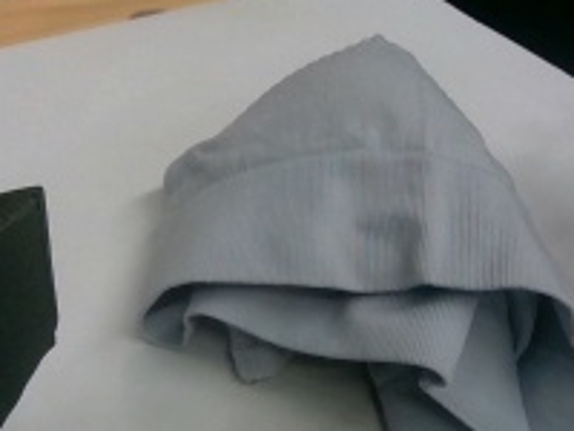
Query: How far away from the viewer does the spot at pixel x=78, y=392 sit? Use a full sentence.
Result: Looking through the camera, the spot at pixel x=78, y=392 is about 0.244 m away.
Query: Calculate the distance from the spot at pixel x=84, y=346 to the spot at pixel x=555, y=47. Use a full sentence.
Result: Measured in 3D, the distance from the spot at pixel x=84, y=346 to the spot at pixel x=555, y=47 is 0.837 m.
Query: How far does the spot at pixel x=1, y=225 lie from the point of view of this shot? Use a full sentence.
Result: The range from the camera to the spot at pixel x=1, y=225 is 0.075 m.
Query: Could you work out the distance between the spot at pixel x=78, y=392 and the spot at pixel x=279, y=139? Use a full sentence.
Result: Between the spot at pixel x=78, y=392 and the spot at pixel x=279, y=139, the distance is 0.129 m.
